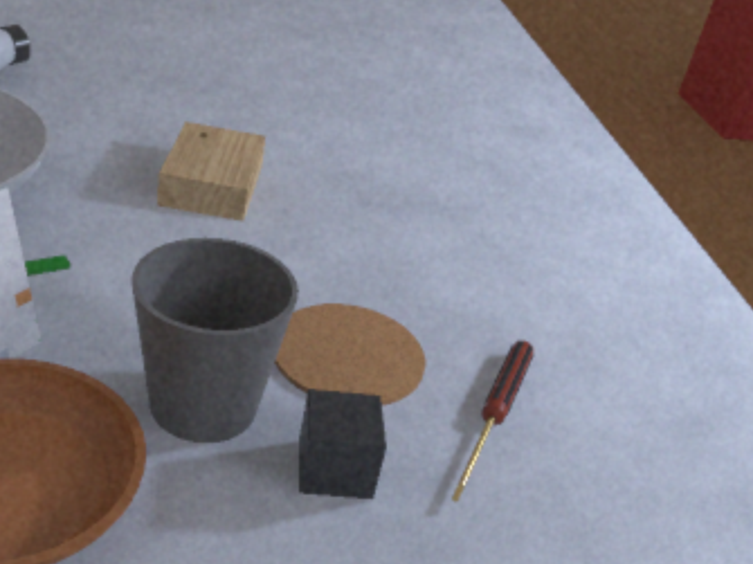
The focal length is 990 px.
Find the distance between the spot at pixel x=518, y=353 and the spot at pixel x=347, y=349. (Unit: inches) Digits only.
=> 3.9
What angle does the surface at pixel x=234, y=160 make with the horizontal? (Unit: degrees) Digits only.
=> 0
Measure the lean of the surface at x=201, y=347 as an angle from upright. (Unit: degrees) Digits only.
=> 9
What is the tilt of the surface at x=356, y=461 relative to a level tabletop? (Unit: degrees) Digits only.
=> 90
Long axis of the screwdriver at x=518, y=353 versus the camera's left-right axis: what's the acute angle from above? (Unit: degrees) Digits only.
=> 69
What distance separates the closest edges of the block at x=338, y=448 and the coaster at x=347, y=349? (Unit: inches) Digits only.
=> 1.2
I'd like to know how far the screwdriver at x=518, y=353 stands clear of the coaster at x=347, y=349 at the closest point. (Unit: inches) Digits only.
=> 1.5
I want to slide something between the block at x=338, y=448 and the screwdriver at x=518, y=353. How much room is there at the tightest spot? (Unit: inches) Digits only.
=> 1.5
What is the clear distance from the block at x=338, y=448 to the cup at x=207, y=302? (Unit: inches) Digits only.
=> 0.8
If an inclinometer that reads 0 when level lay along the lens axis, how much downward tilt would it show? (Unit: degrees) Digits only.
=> 34
